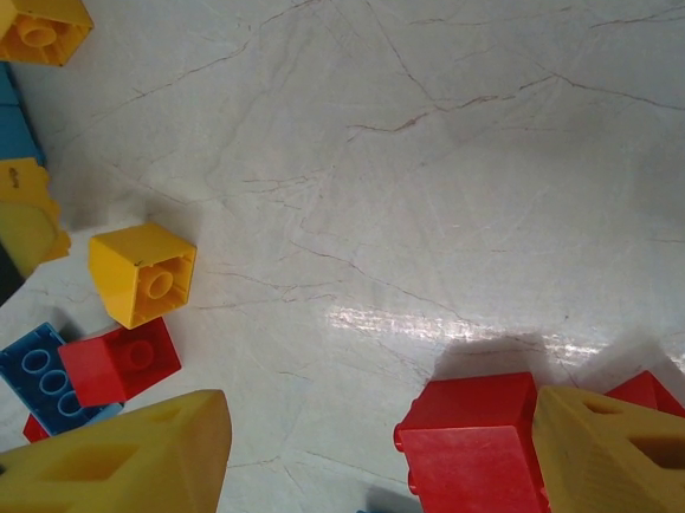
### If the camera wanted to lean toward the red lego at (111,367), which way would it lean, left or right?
Left

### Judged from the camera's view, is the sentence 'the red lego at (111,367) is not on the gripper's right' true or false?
True

